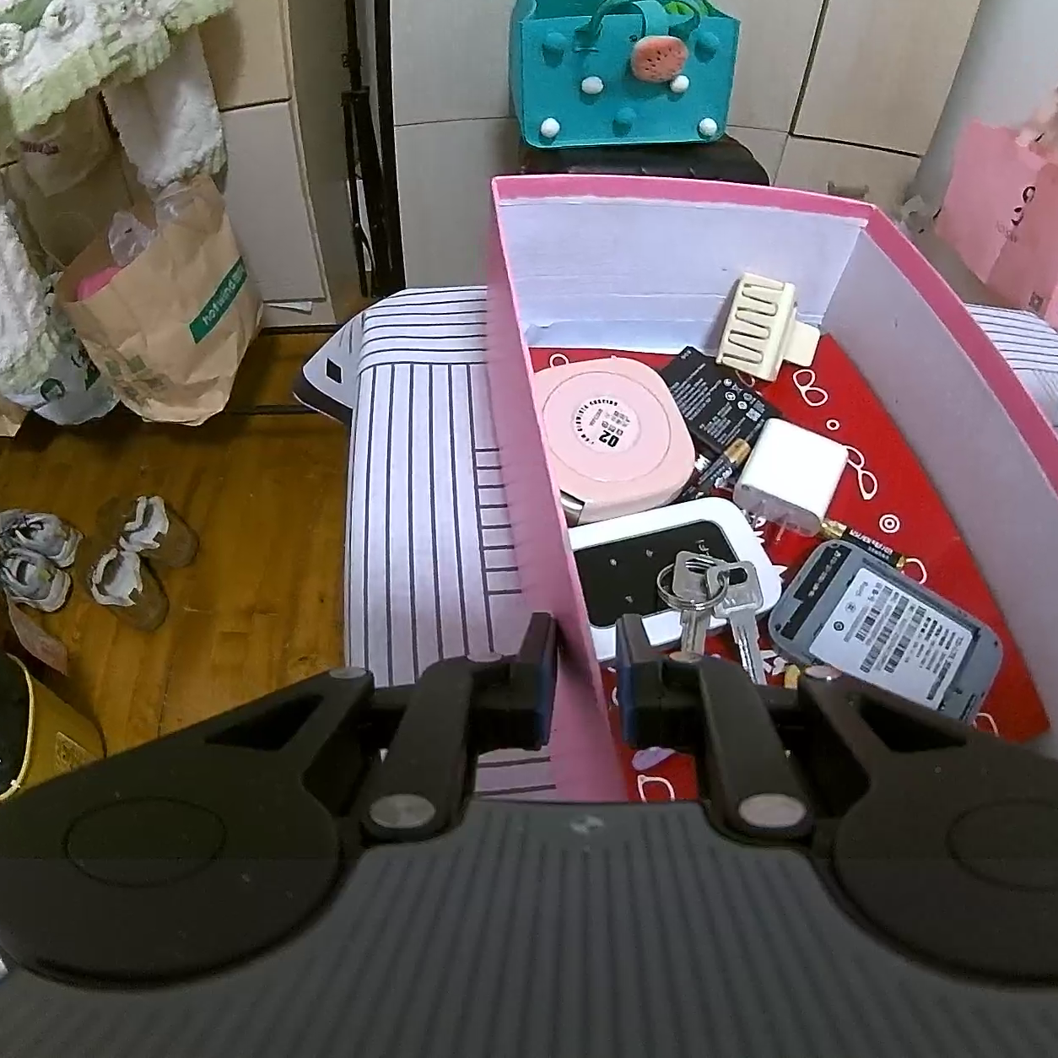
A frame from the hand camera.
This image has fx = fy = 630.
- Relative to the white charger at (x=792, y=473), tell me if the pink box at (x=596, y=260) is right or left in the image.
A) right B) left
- B)
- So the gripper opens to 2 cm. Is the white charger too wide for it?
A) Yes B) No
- A)
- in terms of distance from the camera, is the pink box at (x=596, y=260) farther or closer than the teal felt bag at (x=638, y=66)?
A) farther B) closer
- B)
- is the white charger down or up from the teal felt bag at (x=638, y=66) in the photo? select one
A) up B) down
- B)
